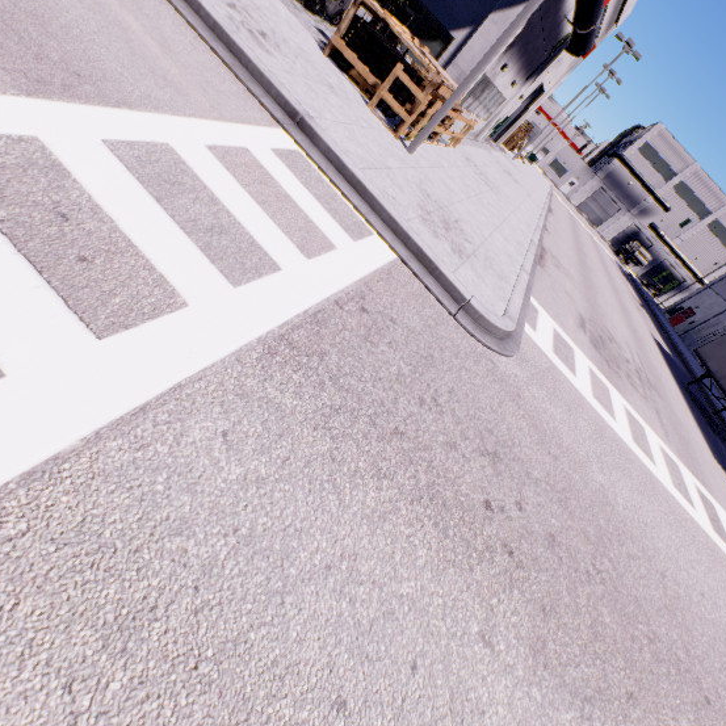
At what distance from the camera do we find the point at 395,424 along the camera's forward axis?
14.3ft

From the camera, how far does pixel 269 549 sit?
2.69m

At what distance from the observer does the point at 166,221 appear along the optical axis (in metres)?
3.77

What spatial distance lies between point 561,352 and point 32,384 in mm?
10583

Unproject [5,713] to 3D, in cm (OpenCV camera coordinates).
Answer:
(-140, 137, 159)

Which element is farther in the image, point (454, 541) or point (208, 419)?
point (454, 541)

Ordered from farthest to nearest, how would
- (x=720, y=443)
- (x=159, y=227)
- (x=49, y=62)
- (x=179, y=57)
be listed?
(x=720, y=443) > (x=179, y=57) > (x=49, y=62) > (x=159, y=227)

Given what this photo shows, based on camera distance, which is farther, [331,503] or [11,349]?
[331,503]

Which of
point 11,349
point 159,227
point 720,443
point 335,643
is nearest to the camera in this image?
point 11,349

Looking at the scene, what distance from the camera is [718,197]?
66135 mm

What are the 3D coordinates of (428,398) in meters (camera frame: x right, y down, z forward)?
(0.77, 0.42, 5.08)

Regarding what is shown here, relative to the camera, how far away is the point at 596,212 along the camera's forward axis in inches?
2867

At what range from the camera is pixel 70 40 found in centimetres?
437

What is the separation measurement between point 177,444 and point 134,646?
42.8 inches

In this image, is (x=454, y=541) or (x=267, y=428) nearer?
(x=267, y=428)

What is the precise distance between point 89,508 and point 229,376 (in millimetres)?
1345

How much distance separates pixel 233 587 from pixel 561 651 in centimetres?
339

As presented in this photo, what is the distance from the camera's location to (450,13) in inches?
595

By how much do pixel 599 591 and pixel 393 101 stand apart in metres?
11.0

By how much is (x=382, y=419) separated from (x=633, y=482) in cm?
670

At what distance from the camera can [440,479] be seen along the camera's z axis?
4.33 m

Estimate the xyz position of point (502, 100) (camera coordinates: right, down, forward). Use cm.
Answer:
(776, -1479, 2389)

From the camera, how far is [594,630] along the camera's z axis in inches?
182
